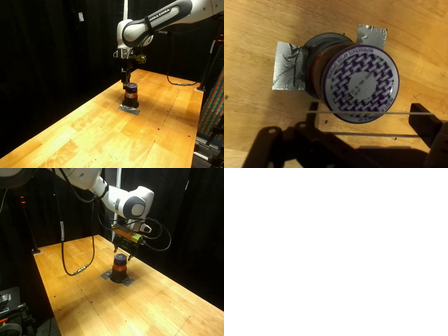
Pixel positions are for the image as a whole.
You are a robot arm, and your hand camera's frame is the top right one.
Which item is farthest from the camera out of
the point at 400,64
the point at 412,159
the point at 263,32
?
the point at 400,64

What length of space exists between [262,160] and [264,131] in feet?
0.08

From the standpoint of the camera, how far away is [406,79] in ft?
1.00

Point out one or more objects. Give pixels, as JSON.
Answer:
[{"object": "thin pale rubber band", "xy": [399, 113]}]

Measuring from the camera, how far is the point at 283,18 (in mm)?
241

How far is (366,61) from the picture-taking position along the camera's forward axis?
0.452 feet

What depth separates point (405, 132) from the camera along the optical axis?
0.32 m

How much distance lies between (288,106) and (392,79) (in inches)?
6.96

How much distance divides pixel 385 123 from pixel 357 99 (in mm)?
187

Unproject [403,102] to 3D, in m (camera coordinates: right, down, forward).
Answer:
(0.122, 0.034, 0.313)

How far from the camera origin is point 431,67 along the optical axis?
311 mm

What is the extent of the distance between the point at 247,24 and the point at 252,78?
0.08m

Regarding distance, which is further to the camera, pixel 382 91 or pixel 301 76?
pixel 301 76

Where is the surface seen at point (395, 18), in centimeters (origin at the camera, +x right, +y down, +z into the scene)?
(9.6, -10.5, 27.8)

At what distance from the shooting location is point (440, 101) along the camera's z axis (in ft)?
1.08

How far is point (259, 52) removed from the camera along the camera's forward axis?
243mm

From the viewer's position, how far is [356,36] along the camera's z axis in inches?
10.62

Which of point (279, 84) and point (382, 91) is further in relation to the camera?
point (279, 84)
